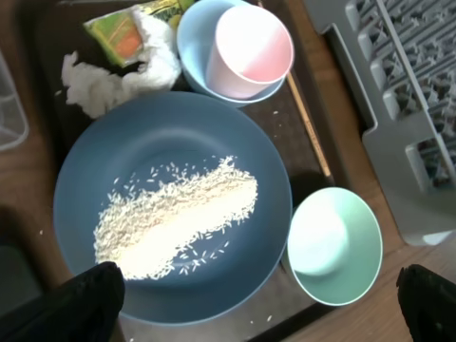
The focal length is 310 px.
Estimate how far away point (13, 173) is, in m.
0.26
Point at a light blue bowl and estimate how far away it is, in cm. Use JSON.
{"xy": [202, 15], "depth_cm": 32.0}
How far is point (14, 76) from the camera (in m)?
0.28
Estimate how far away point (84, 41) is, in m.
0.30
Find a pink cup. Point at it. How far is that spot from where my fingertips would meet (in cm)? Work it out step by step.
Where the fingertips would meet: at (257, 281), depth ≈ 9.5 cm
Pink cup: at (251, 61), depth ≈ 30.9 cm
Ahead = object depth - fingertip depth = 30.9 - 9.5 = 21.4 cm
Right of the fingertips ≈ -0.8 cm
Down from the fingertips ≈ -14.5 cm
Total distance = √(ahead² + right² + down²) = √(21.4² + (-0.8)² + (-14.5)²) = 25.9 cm
